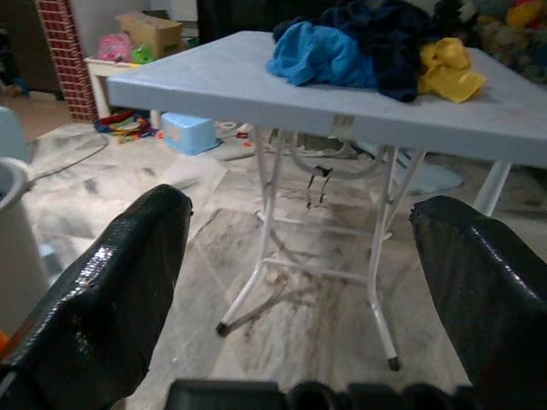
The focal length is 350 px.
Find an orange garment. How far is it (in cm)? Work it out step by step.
Location: (449, 77)
Edges: (451, 100), (454, 38)
Span in the image = sqrt((454 - 451)^2 + (100 - 38)^2) = 62 px
Actual span ≈ 10.8 cm
Distance = focal length * actual span / span in the image = 350 * 10.8 / 62 = 61.0 cm
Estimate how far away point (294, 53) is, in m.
0.62
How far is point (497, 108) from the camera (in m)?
0.57
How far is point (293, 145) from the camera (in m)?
1.05
